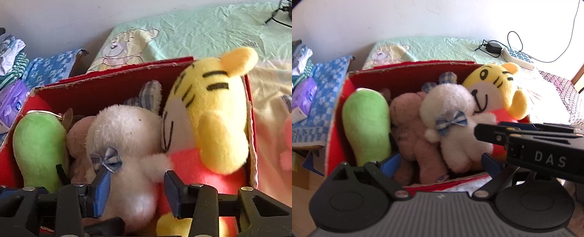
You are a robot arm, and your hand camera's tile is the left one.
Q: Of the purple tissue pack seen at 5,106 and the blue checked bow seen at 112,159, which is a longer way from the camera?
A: the purple tissue pack
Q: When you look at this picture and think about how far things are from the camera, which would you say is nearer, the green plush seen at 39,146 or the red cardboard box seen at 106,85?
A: the green plush
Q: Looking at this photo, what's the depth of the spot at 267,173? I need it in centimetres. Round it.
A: about 25 cm
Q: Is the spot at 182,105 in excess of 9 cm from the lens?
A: yes
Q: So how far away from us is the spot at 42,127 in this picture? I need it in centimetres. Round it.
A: about 25 cm
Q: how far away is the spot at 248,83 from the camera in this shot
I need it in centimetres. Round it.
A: about 19 cm
